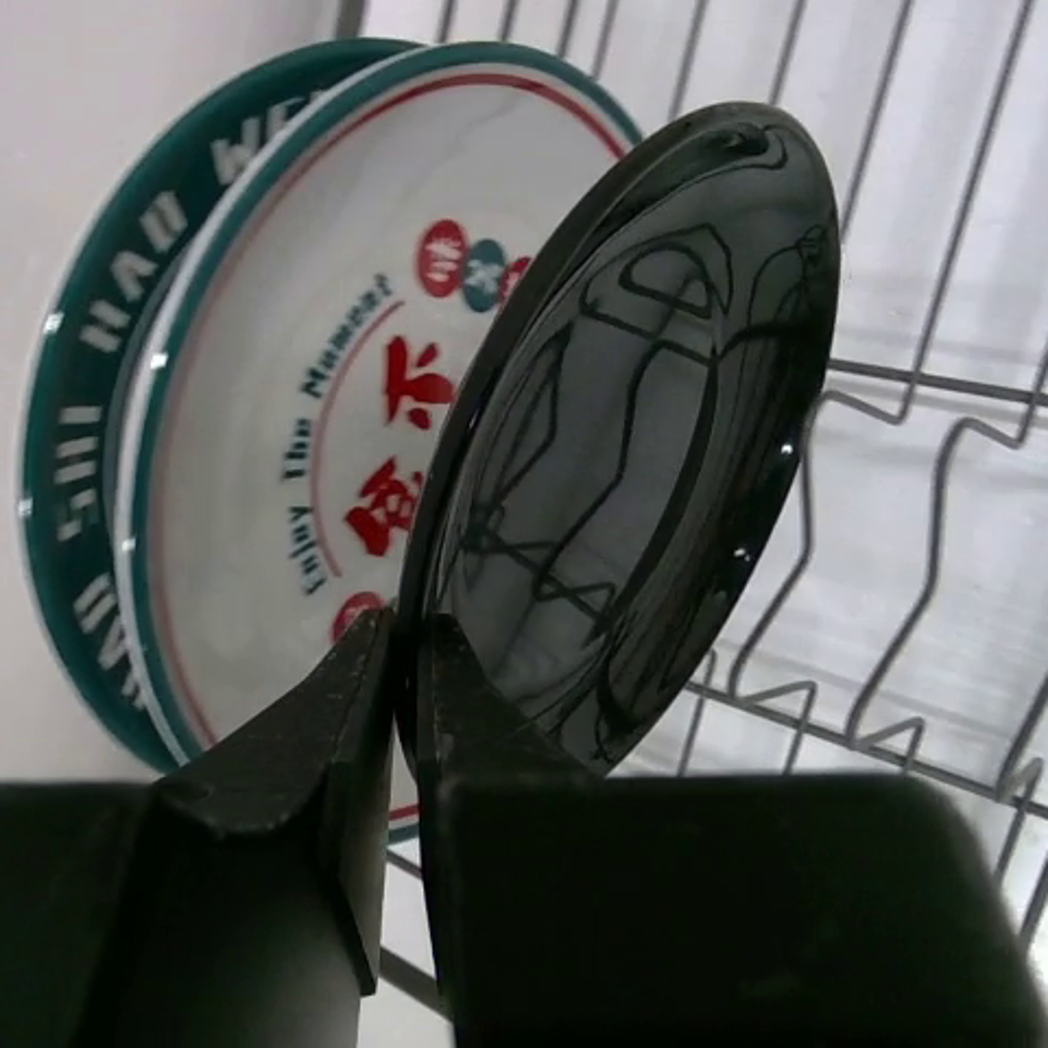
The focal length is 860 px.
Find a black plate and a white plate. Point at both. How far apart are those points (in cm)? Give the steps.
Black plate: pixel (618, 448), depth ≈ 18.1 cm
White plate: pixel (341, 284), depth ≈ 18.7 cm
Gap in the image plane ≈ 7.0 cm
Depth gap = 18.7 - 18.1 = 0.6 cm
Straight-line distance = √(gap in the image plane² + depth gap²) = √(7.0² + 0.6²) = 7.0 cm
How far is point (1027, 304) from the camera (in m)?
0.247
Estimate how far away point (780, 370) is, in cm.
21.0
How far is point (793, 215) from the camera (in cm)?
18.2
